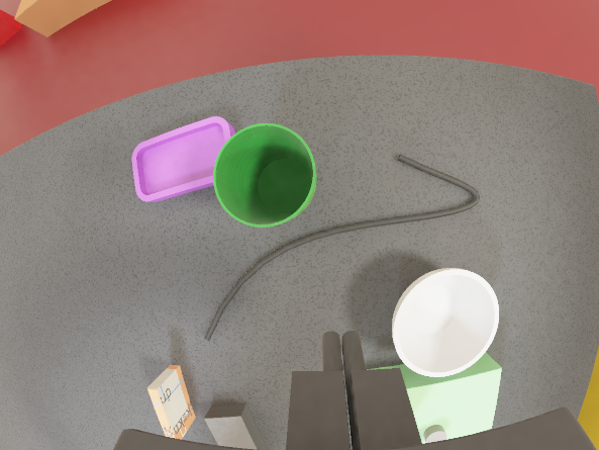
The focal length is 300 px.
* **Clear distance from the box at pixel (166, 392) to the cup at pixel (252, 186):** 17.1 cm
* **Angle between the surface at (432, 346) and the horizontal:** 53°
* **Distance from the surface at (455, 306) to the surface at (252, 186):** 19.0 cm
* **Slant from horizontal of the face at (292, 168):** 0°
